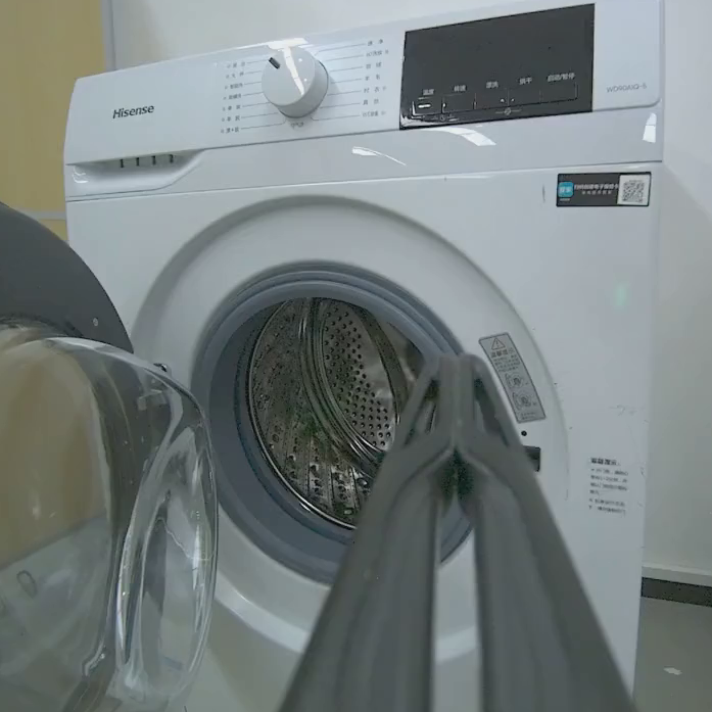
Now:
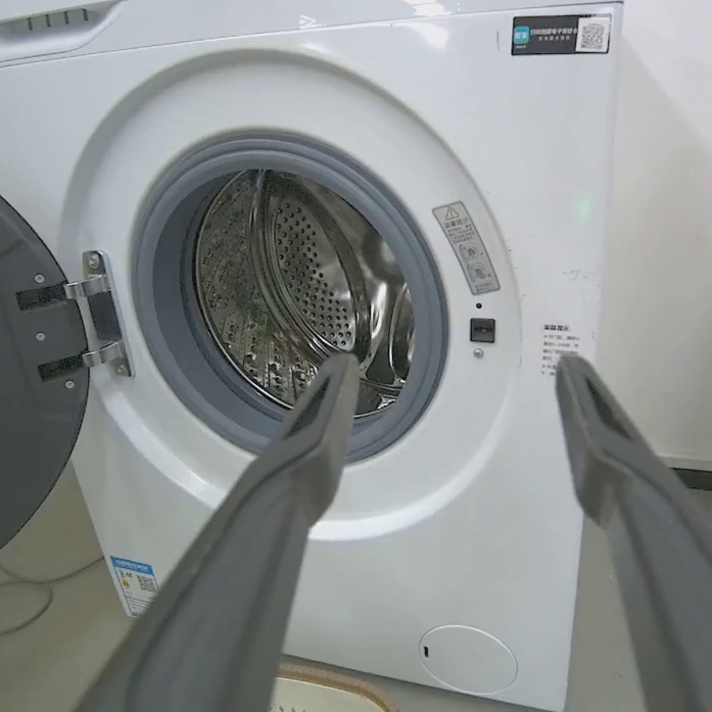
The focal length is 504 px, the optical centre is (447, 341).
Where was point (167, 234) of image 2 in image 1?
[226, 351]
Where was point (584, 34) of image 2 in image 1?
[625, 189]
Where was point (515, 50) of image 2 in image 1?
[559, 202]
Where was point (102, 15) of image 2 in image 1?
[187, 160]
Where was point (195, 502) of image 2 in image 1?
[229, 615]
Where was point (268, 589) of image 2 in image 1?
on the gripper
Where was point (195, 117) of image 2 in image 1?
[262, 250]
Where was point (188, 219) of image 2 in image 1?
[247, 336]
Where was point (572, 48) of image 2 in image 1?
[614, 201]
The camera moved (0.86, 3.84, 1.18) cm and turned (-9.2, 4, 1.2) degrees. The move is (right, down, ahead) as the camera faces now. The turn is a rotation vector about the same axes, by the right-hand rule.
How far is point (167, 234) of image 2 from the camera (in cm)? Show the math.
Match in image 1: (226, 351)
Lens distortion: small
With the camera's turn undone = (226, 351) rotated by (9.2, -4, -1.2) degrees = (180, 274)
Parallax in y = 274 − 234 = 40 px
Pixels from centre = 274 − 341 = -67 px
Depth = (focal length × move down − pixels from centre × move ahead) ÷ parallax = (504 × 3.84 − (-67) × 1.18) ÷ 40 = (1935.36 − (-79.06)) ÷ 40 = 2014.42 ÷ 40 = 50.4 cm
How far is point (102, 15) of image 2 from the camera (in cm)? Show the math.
Match in image 1: (187, 160)
Lens distortion: too large to triangulate
Estimated depth ≈ 42.6 cm
